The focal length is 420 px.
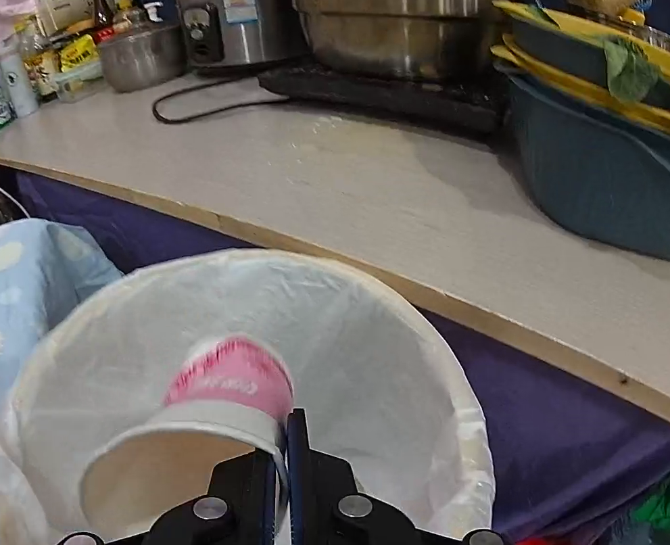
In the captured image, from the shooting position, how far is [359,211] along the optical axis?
0.945 ft

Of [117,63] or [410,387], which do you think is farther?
[117,63]

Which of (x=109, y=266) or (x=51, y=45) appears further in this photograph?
(x=51, y=45)

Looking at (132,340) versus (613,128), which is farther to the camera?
(132,340)

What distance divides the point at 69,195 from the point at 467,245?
630mm

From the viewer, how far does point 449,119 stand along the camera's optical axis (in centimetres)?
37.1

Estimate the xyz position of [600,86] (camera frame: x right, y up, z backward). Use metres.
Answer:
(0.150, 0.107, -0.184)

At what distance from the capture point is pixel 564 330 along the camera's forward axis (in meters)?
0.200

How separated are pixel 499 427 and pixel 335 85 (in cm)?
39.4

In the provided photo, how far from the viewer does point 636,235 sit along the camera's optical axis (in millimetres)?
241

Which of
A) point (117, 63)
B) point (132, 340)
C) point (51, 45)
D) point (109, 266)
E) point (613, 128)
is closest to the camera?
point (613, 128)

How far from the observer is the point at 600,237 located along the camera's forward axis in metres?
0.258

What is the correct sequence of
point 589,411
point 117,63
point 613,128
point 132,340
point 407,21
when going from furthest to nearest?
point 117,63 > point 407,21 > point 589,411 > point 132,340 > point 613,128

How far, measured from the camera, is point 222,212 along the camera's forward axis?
29.4 centimetres

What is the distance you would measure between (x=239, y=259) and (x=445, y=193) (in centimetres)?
16.0

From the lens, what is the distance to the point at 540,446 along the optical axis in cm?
37.7

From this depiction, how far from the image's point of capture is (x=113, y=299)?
24.2cm

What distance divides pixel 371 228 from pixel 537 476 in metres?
0.363

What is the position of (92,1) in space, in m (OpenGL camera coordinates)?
(-0.629, 0.790, -0.843)

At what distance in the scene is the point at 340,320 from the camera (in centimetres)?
26.2

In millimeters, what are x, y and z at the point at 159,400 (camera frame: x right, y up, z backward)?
(-134, -97, -291)

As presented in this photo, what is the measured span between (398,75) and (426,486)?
38.0cm

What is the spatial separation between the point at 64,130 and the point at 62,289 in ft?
1.173
